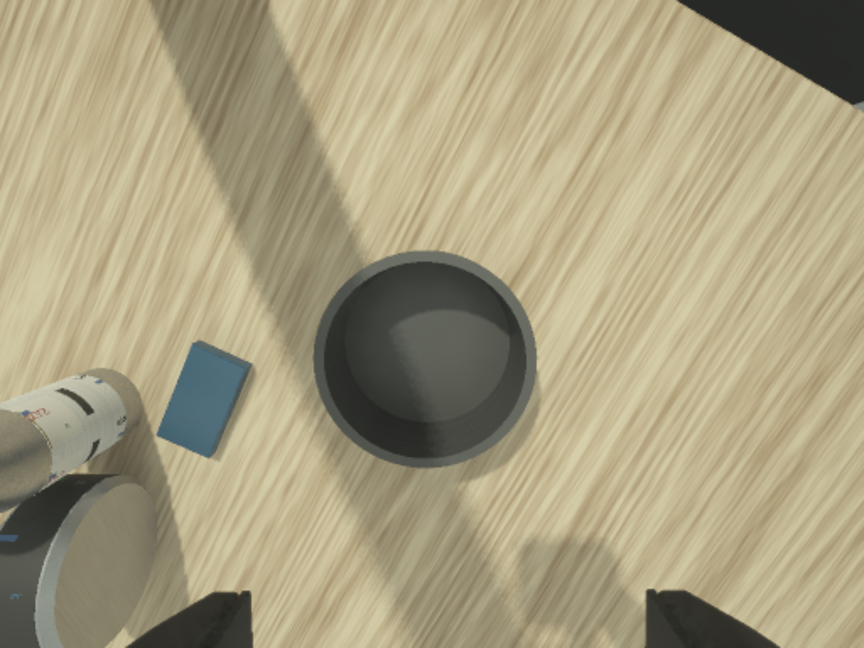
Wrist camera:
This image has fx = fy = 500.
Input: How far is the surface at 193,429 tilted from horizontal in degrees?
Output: 0
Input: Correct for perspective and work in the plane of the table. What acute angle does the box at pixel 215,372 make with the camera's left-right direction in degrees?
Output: 65
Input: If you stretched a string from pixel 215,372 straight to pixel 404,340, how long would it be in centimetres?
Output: 10
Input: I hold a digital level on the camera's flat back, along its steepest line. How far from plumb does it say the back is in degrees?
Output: 80
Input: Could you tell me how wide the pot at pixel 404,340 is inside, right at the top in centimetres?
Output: 9
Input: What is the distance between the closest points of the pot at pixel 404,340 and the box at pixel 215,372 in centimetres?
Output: 5
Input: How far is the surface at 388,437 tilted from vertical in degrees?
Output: 1
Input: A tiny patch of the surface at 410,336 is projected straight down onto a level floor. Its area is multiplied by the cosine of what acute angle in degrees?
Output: 0
